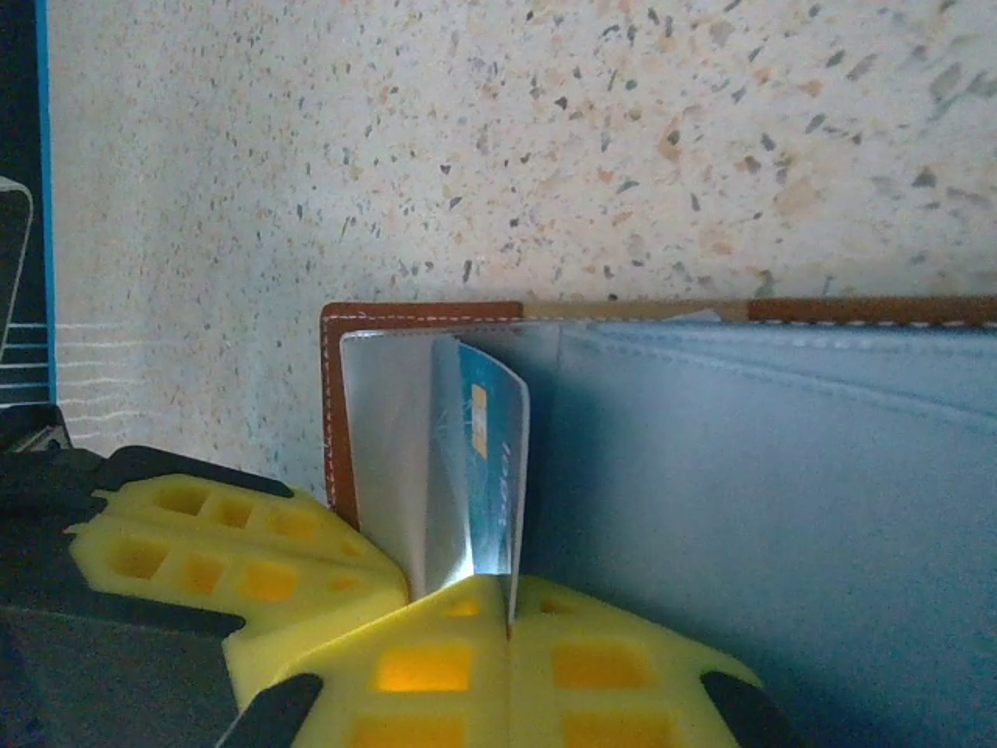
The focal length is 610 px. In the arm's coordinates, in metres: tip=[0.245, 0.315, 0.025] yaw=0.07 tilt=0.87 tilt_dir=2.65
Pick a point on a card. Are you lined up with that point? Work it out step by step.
Card: pixel (486, 452)
Going straight down, the gripper lands at: (562, 585)
Error right in the image ≈ -0.011 m
Error up in the image ≈ 0.022 m
Image right, in the arm's axes = (cos(yaw), sin(yaw)) = (cos(0.07), sin(0.07)) = (0.998, 0.070)
Image up, in the arm's axes = (-sin(yaw), cos(yaw)) = (-0.070, 0.998)
Move = error right · image right + error up · image up = -0.011 · (0.998, 0.070) + 0.022 · (-0.070, 0.998) = (-0.013, 0.021) m
Target = tip + move = (0.245, 0.315) + (-0.013, 0.021) = (0.232, 0.336) m
Distance to move = √((-0.013)² + 0.021²) = 0.025 m
Lined up (within 0.02 m)? 0.025 ≥ 0.02, so no
